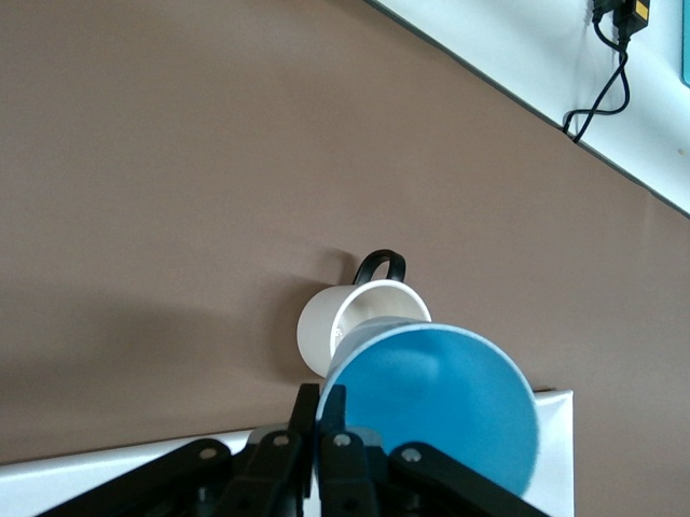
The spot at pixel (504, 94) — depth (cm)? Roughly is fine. 52
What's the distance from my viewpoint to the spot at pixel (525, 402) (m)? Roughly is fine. 0.15
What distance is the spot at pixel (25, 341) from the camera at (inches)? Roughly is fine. 11
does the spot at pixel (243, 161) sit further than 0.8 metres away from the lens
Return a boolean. false
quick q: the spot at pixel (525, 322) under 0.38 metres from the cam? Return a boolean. false
